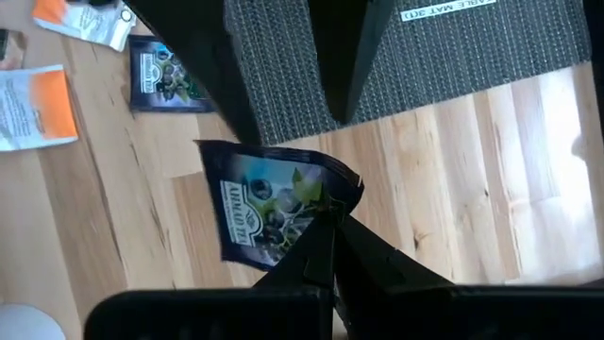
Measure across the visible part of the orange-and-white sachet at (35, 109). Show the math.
Physical span: about 6.3 cm
Opposite edges: (31, 69), (39, 147)
Span in pixels = sqrt((39 - 31)^2 + (147 - 69)^2) = 78 px
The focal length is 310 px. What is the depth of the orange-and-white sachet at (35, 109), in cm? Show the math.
Distance from the camera = focal length * physical span / span in pixels = 310 * 6.3 / 78 = 25.0 cm
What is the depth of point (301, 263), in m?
0.07
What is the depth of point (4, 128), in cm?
23.9
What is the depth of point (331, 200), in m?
0.10
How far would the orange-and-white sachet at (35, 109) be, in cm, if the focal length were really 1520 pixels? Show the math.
Distance from the camera = focal length * physical span / span in pixels = 1520 * 6.3 / 78 = 122.8 cm
